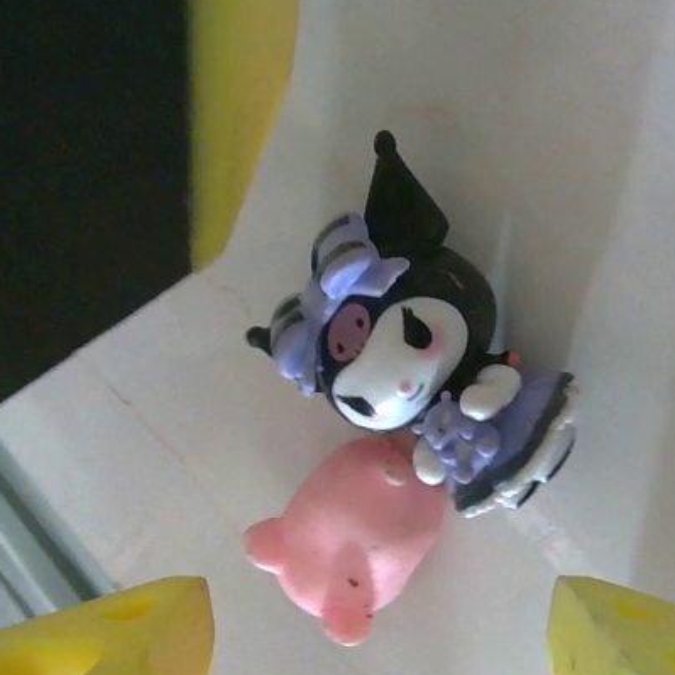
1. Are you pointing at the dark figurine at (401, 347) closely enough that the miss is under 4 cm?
Yes
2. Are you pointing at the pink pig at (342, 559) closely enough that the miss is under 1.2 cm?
No
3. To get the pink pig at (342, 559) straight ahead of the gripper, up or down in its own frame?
The gripper should go down.
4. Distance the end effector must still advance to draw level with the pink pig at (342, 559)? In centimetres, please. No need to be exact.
4 cm from the fingertips.
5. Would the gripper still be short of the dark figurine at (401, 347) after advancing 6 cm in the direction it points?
No
